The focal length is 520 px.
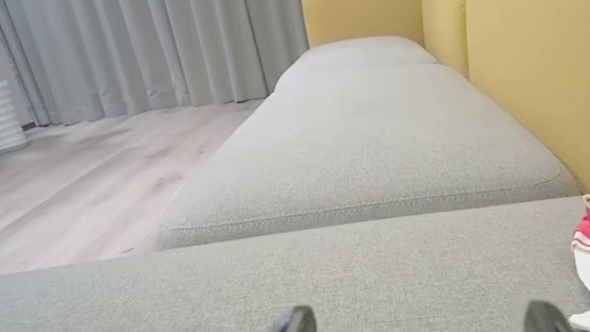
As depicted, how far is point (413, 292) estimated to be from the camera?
321 millimetres

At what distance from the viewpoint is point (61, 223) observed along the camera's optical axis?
1949mm

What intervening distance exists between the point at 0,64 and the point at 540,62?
3.82 meters

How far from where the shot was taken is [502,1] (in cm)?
110.0

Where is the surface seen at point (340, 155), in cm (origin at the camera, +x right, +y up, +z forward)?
(6.4, 1.4, 74.7)

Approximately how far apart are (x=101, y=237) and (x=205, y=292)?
57.91 inches

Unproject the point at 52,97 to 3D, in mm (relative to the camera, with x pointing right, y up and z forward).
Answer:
(-1602, 425, 4131)

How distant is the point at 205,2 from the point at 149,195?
81.49 inches

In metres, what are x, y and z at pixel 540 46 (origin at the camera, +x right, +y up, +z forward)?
(0.396, 0.199, 0.845)

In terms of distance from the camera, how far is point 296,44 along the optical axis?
3861 millimetres

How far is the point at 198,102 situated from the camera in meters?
4.04

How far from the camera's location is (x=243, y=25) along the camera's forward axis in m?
3.85

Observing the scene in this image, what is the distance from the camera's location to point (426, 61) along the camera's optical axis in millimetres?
1699

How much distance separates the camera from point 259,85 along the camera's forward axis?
397.2 cm

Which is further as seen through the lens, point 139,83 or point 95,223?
point 139,83

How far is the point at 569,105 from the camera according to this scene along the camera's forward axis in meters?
0.71

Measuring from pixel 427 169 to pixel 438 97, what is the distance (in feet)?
1.33

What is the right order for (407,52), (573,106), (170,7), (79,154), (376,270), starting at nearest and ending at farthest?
(376,270), (573,106), (407,52), (79,154), (170,7)

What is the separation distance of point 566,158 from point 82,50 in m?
3.79

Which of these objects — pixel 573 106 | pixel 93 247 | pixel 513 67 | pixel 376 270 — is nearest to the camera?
pixel 376 270

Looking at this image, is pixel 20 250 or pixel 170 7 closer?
pixel 20 250

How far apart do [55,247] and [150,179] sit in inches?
24.23
